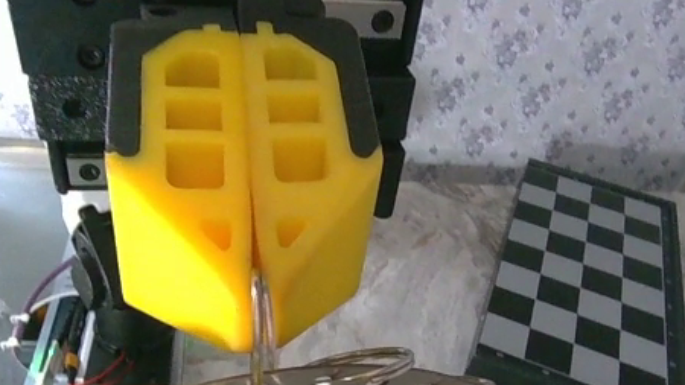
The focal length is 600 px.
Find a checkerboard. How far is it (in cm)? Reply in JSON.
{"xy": [583, 332], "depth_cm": 54.2}
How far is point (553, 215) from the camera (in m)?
0.673
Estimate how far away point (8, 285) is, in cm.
57.0
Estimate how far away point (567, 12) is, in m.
0.690
